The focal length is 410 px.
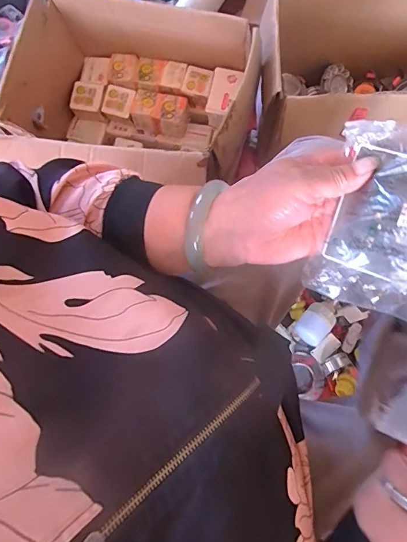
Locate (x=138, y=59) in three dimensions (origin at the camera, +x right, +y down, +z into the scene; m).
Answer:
(-0.120, -0.394, 0.724)

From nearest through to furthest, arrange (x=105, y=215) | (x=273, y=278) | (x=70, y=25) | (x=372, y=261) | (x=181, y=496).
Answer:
(x=181, y=496) < (x=372, y=261) < (x=105, y=215) < (x=273, y=278) < (x=70, y=25)

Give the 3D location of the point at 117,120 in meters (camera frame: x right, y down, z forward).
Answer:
(-0.161, -0.289, 0.762)

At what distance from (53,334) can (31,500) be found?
0.080m

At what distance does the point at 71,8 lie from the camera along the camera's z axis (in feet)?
2.027

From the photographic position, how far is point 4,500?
6.66 inches

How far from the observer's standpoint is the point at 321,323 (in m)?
0.779

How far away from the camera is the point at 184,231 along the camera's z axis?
0.306 meters

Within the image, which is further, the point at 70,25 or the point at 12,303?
the point at 70,25

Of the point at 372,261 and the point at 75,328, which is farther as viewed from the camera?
the point at 372,261

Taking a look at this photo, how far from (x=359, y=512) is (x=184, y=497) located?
14.8 centimetres

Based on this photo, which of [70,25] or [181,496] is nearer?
[181,496]

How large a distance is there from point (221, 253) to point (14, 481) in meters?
0.179

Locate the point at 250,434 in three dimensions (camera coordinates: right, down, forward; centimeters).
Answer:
(3.0, 9.7, 25.6)

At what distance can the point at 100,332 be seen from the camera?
248mm

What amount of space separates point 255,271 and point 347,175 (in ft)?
0.584

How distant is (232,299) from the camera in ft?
1.467

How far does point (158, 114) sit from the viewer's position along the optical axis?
0.710 m

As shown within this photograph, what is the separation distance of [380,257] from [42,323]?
216 millimetres

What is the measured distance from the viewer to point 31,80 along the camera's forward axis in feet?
2.123

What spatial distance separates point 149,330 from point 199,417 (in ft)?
0.194

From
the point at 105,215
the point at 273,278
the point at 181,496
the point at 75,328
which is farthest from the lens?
the point at 273,278

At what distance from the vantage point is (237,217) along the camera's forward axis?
280 millimetres
